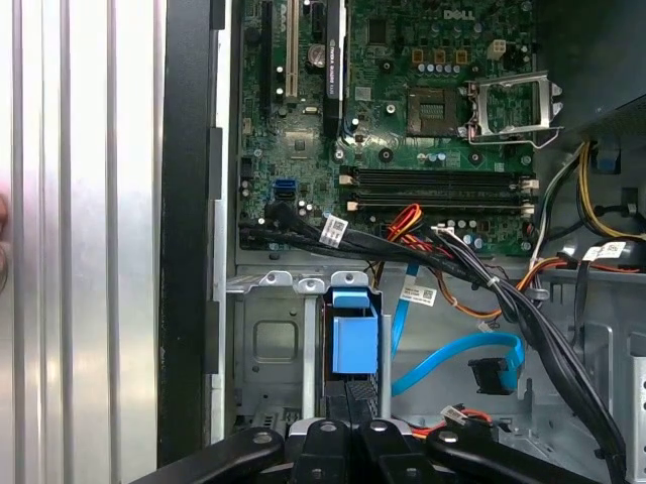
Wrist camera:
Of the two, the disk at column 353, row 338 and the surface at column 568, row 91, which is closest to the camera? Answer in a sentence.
The disk at column 353, row 338 is in front.

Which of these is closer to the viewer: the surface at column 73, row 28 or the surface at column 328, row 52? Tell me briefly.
Should be the surface at column 328, row 52.

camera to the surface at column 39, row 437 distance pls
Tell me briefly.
Close to 337mm.

